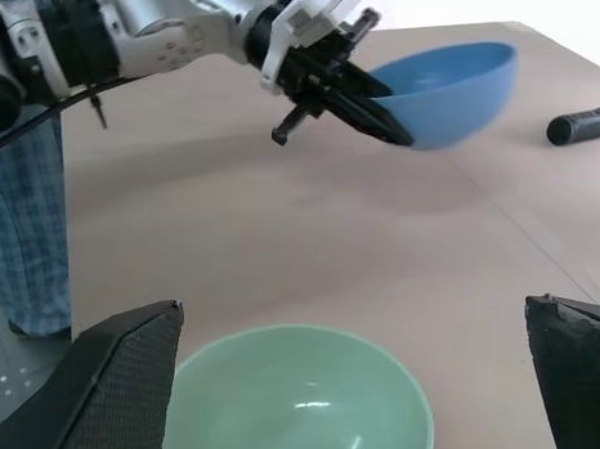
the spot at pixel (160,182) distance from viewpoint ... 47.7 cm
the spot at pixel (357,198)-the spot at pixel (74,259) closer to camera ... the spot at pixel (74,259)
the spot at pixel (370,345) depth from viewpoint ... 28.1 cm
the spot at pixel (339,323) camera range ... 36.1 cm
farther from camera (the spot at pixel (186,435) vs the spot at pixel (506,283)) ... the spot at pixel (506,283)
true distance the spot at pixel (357,198) to the spot at pixel (370,345) ... 21.5 cm
the spot at pixel (506,283) to the spot at pixel (74,259) straight line ... 34.1 cm
